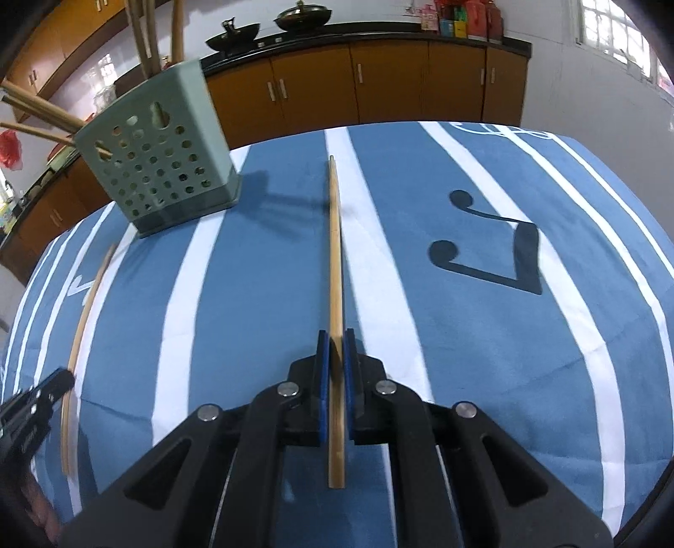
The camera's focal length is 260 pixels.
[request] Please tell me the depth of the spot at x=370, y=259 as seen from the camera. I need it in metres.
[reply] The camera is 0.161 m from the spot at x=370, y=259.
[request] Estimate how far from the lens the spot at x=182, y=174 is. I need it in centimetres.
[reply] The camera is 18.5 cm from the spot at x=182, y=174.
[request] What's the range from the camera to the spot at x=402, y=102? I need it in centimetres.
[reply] It's roughly 112.0 cm from the lens.
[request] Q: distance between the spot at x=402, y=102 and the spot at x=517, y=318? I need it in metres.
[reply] Roughly 1.392 m.
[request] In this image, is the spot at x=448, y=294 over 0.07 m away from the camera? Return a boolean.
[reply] true
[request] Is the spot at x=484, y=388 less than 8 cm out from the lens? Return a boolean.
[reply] false
